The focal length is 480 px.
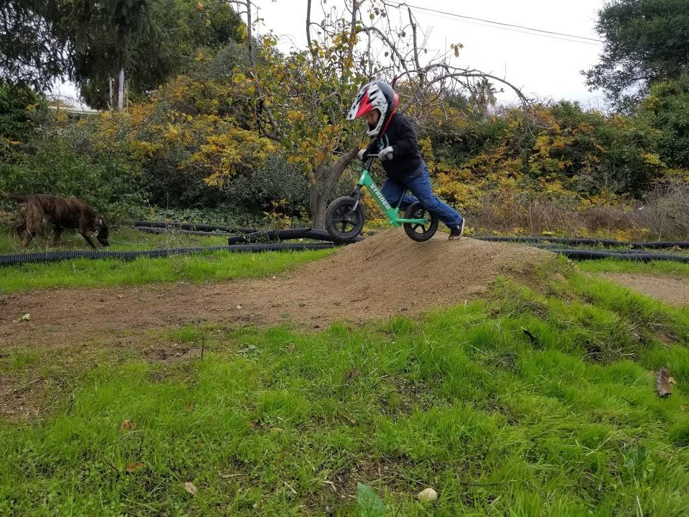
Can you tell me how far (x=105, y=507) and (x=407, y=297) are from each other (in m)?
3.33

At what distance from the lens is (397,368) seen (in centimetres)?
335

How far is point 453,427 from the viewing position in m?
2.70

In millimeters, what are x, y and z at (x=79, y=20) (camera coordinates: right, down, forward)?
(-3603, -3228, 6508)

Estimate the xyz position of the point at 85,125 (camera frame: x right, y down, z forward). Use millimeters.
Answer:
(-7596, -3902, 14078)

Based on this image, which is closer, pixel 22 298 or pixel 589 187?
pixel 22 298

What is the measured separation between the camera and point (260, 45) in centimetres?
854

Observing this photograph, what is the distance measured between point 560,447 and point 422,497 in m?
0.88

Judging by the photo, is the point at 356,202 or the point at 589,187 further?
the point at 589,187

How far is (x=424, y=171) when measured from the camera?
5688mm

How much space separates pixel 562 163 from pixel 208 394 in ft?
58.7

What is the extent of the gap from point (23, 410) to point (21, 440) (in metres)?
0.39

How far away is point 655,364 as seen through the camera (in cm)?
378

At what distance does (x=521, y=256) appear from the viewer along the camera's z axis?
4.91 meters

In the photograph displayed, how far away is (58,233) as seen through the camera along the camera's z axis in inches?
336

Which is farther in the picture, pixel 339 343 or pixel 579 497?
pixel 339 343

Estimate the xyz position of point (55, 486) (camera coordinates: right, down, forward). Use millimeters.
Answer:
(-1311, 1033, 2176)

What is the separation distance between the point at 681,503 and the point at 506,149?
1840 centimetres

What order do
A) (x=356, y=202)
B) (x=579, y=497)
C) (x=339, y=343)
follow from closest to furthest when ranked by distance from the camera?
(x=579, y=497) → (x=339, y=343) → (x=356, y=202)

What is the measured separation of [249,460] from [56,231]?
776 centimetres

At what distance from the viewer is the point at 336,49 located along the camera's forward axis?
731cm

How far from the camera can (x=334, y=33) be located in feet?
24.5

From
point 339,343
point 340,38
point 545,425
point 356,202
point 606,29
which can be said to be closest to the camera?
point 545,425
